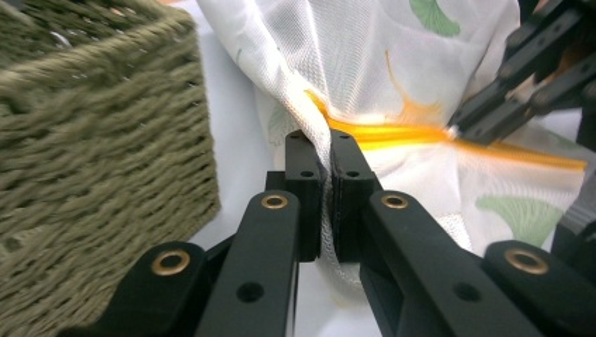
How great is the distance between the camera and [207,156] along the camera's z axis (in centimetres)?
15.7

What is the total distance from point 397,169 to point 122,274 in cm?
16.9

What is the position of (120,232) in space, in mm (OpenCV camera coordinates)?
(-77, 28, 132)

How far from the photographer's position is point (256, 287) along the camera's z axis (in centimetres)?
5.4

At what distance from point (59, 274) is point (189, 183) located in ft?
0.206

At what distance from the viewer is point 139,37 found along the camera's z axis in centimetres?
10.0

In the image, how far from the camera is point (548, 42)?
18.5 centimetres

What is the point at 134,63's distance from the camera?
0.102m

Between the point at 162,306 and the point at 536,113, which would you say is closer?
the point at 162,306

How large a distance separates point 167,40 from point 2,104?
0.168 ft

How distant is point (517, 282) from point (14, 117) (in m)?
0.124

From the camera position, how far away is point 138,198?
0.132 metres

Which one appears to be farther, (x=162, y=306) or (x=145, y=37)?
(x=145, y=37)

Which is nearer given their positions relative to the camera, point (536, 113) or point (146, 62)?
point (146, 62)

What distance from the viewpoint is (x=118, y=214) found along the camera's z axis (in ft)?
0.417

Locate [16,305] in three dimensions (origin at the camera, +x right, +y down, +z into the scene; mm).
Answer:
(-100, 49, 108)

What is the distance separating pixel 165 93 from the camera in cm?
11.8
